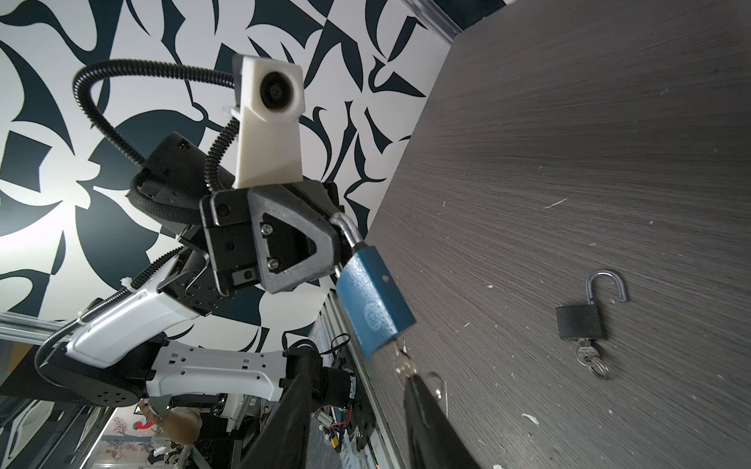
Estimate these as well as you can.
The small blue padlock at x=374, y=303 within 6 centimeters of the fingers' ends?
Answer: Yes.
